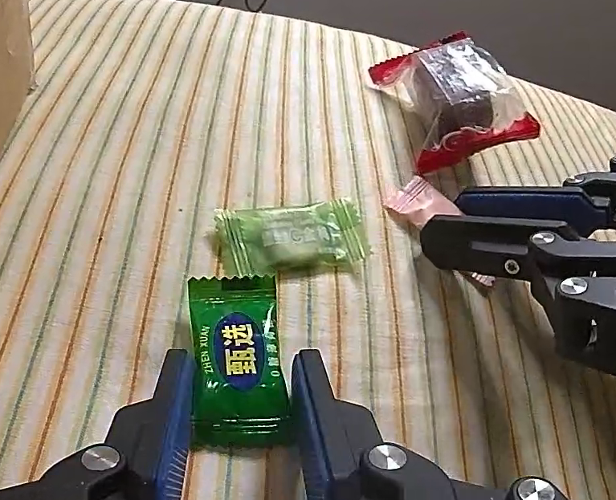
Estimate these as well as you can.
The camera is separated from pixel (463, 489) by 7.8cm.
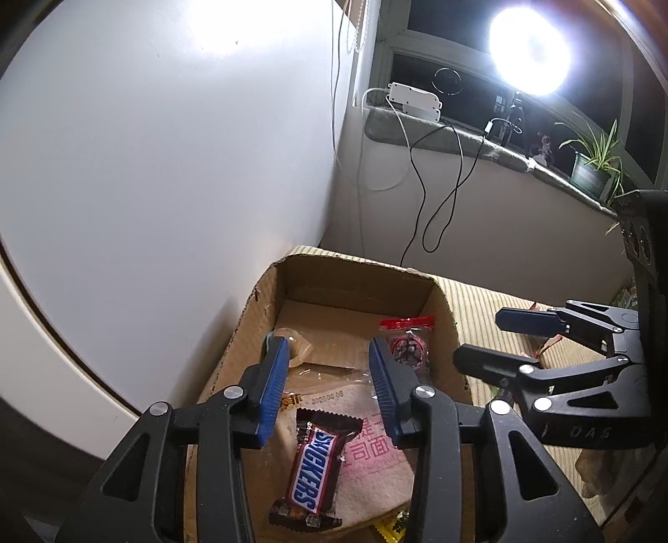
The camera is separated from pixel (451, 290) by 33.0cm.
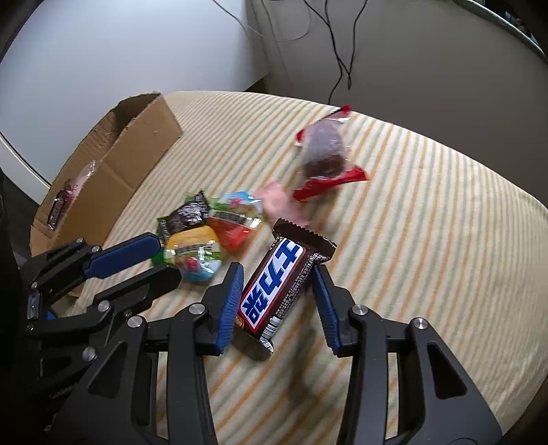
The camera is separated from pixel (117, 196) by 17.9cm.
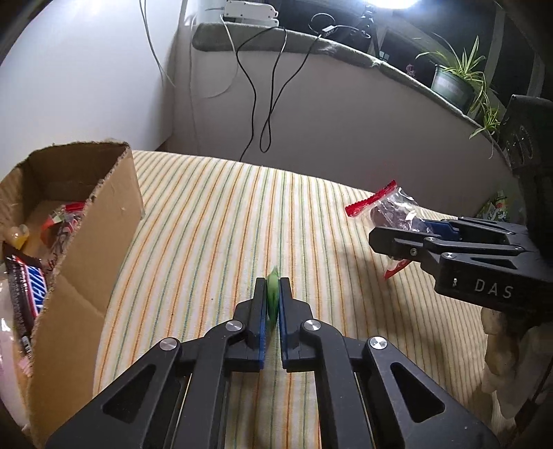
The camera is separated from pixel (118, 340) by 9.0cm.
